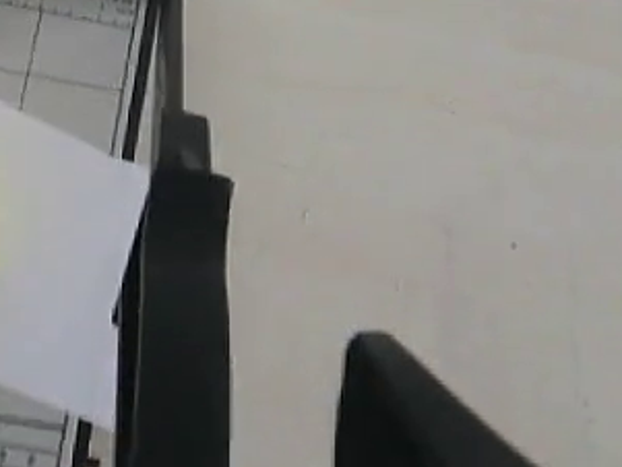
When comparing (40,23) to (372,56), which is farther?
(372,56)

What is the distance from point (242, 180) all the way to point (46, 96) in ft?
0.32

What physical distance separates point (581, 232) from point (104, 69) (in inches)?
8.85

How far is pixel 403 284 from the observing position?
1.474 feet

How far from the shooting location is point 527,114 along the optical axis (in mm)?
492

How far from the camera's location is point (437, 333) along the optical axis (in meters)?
0.45

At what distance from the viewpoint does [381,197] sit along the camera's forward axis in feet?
1.51

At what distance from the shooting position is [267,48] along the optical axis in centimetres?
47.0

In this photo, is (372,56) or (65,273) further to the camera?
(372,56)

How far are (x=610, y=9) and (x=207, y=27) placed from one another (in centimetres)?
20.3

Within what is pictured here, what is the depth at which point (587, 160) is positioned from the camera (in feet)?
1.61

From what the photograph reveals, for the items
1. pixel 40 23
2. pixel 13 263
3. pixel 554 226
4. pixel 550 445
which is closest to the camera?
pixel 13 263

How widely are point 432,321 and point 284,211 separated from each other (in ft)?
0.25

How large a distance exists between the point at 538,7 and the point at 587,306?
14.9 centimetres

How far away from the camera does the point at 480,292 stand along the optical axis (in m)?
0.46

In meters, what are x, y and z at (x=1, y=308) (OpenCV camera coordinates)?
(-0.113, 0.028, 0.365)

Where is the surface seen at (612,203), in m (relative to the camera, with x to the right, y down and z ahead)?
(0.135, -0.015, 0.487)

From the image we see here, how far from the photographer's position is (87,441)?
36.3cm

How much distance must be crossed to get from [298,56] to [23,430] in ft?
0.70

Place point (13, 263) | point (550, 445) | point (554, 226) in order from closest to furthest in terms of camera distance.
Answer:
point (13, 263), point (550, 445), point (554, 226)

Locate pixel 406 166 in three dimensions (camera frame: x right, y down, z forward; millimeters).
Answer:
(42, -31, 468)

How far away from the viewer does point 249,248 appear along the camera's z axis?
436 mm

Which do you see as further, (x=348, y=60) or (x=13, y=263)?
(x=348, y=60)
